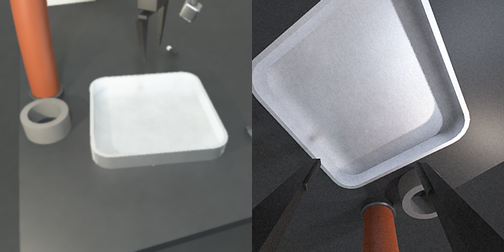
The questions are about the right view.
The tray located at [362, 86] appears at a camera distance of 9.8in.
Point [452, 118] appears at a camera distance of 11.2in.
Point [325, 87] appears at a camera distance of 9.6in.
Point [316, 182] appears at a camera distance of 13.0in.
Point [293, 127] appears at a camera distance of 9.6in.
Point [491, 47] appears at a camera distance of 9.6in.
